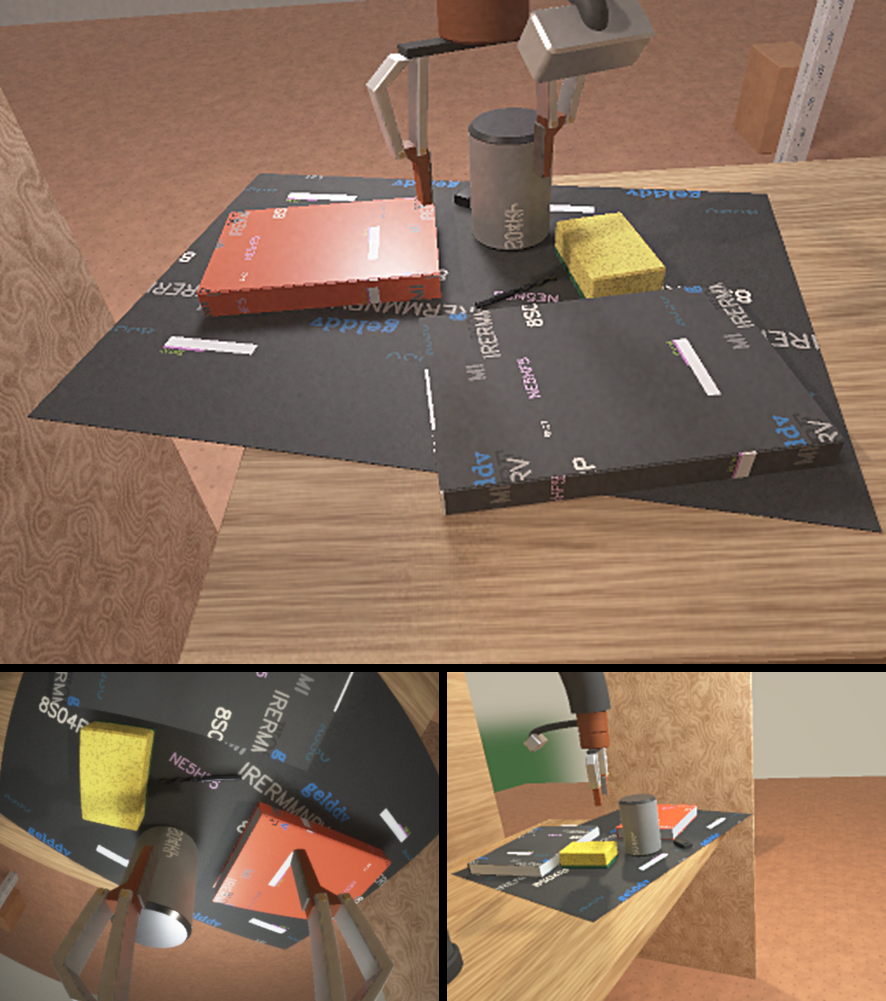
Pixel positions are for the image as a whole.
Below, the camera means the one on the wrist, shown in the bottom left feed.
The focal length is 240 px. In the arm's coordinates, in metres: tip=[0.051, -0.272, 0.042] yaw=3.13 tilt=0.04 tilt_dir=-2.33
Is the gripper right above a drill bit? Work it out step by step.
Drill bit: pixel (203, 779)
Where the gripper would land: (222, 788)
Error right in the image ≈ -0.018 m
Error up in the image ≈ 0.011 m
Image right, in the arm's axes = (cos(yaw), sin(yaw)) = (cos(3.13), sin(3.13)) = (-1.000, 0.012)
Image up, in the arm's axes = (-sin(yaw), cos(yaw)) = (-0.012, -1.000)
Move = error right · image right + error up · image up = -0.018 · (-1.000, 0.012) + 0.011 · (-0.012, -1.000) = (0.018, -0.011) m
Target = tip + move = (0.051, -0.272) + (0.018, -0.011) = (0.069, -0.283) m
Distance to move = √(0.018² + (-0.011)²) = 0.021 m
Lined up (within 0.02 m)? 0.021 ≥ 0.02, so no
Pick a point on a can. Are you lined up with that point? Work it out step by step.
Can: pixel (167, 887)
Where the gripper would land: (222, 788)
Error right in the image ≈ -0.046 m
Error up in the image ≈ -0.048 m
Image right, in the arm's axes = (cos(yaw), sin(yaw)) = (cos(3.13), sin(3.13)) = (-1.000, 0.012)
Image up, in the arm's axes = (-sin(yaw), cos(yaw)) = (-0.012, -1.000)
Move = error right · image right + error up · image up = -0.046 · (-1.000, 0.012) + (-0.048) · (-0.012, -1.000) = (0.047, 0.047) m
Target = tip + move = (0.051, -0.272) + (0.047, 0.047) = (0.098, -0.225) m
Distance to move = √(0.047² + 0.047²) = 0.066 m
Lined up (within 0.02 m)? 0.066 ≥ 0.02, so no
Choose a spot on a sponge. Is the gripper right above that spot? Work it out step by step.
Sponge: pixel (115, 772)
Where the gripper would land: (222, 788)
Error right in the image ≈ -0.092 m
Error up in the image ≈ 0.032 m
Image right, in the arm's axes = (cos(yaw), sin(yaw)) = (cos(3.13), sin(3.13)) = (-1.000, 0.012)
Image up, in the arm's axes = (-sin(yaw), cos(yaw)) = (-0.012, -1.000)
Move = error right · image right + error up · image up = -0.092 · (-1.000, 0.012) + 0.032 · (-0.012, -1.000) = (0.092, -0.033) m
Target = tip + move = (0.051, -0.272) + (0.092, -0.033) = (0.143, -0.305) m
Distance to move = √(0.092² + (-0.033)²) = 0.098 m
Lined up (within 0.02 m)? 0.098 ≥ 0.02, so no
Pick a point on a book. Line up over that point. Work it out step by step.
Book: pixel (271, 856)
Where the gripper would land: (222, 788)
Error right in the image ≈ 0.052 m
Error up in the image ≈ -0.067 m
Image right, in the arm's axes = (cos(yaw), sin(yaw)) = (cos(3.13), sin(3.13)) = (-1.000, 0.012)
Image up, in the arm's axes = (-sin(yaw), cos(yaw)) = (-0.012, -1.000)
Move = error right · image right + error up · image up = 0.052 · (-1.000, 0.012) + (-0.067) · (-0.012, -1.000) = (-0.051, 0.068) m
Target = tip + move = (0.051, -0.272) + (-0.051, 0.068) = (0.000, -0.204) m
Distance to move = √((-0.051)² + 0.068²) = 0.085 m
Lined up before the move (within 0.02 m)? 0.085 ≥ 0.02, so no
